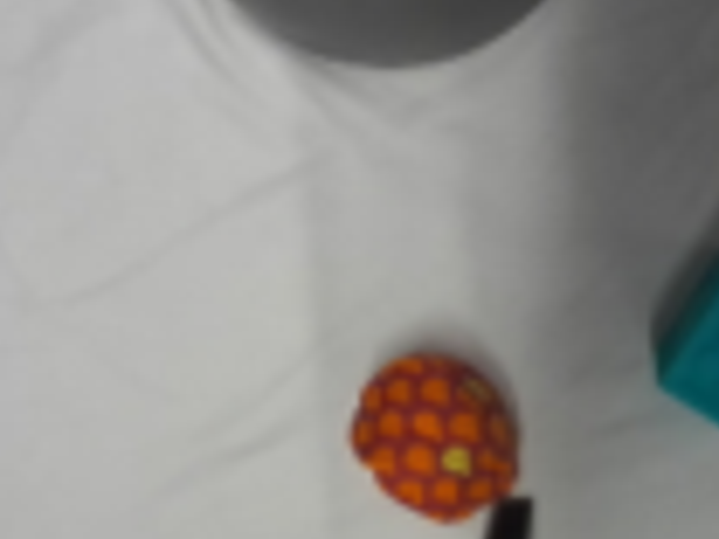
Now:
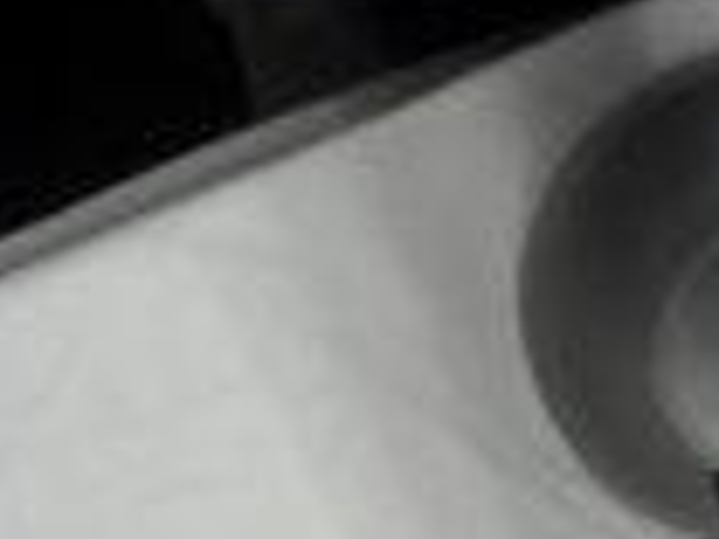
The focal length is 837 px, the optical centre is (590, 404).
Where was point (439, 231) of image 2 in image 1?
out of view
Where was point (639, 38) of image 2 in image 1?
out of view
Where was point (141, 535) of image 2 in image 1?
out of view
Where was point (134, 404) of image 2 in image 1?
out of view
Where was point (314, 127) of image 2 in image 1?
out of view
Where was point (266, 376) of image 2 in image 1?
out of view
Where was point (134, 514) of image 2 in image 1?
out of view
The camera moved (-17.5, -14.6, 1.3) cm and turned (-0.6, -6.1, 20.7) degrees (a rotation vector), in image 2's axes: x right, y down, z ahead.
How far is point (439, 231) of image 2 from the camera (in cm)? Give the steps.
In image 1: out of view, so can't triangulate
Depth ≈ 29.3 cm
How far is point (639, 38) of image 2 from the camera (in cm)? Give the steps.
In image 1: out of view, so can't triangulate
Depth ≈ 27.4 cm
